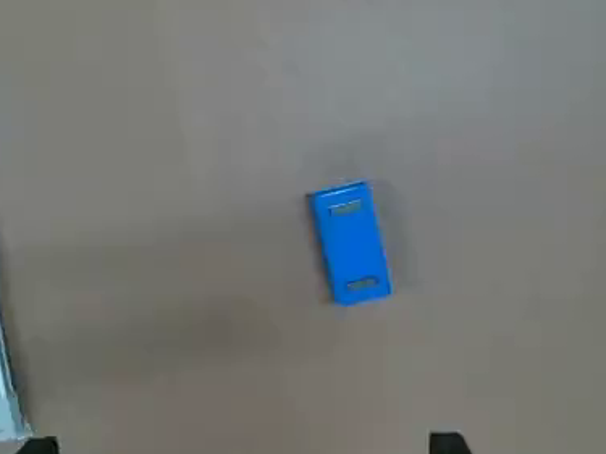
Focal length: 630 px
Camera-to-surface at (225, 246) range (cm)? Round it. Just the number.
Answer: 60
How far are the surface at (241, 136) and the surface at (387, 336) from each other (cm)? Round it. Just the number.
Answer: 24
More than 90 centimetres between the camera and the surface at (387, 336)? Write 1 for yes and 0 for no.
Answer: 0
